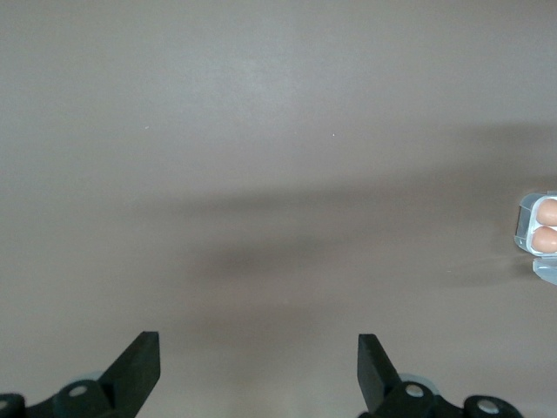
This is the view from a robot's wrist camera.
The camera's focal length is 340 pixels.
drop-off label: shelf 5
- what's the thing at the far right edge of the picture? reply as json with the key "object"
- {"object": "clear plastic carton with brown eggs in it"}
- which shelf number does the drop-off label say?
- the label says shelf 5.
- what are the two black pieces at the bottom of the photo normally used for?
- they're gripper fingers, normally used for grabbing and holding things.
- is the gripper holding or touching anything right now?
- no, the gripper isn't holding or touching anything.
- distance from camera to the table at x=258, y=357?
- Its depth is about 590 mm.
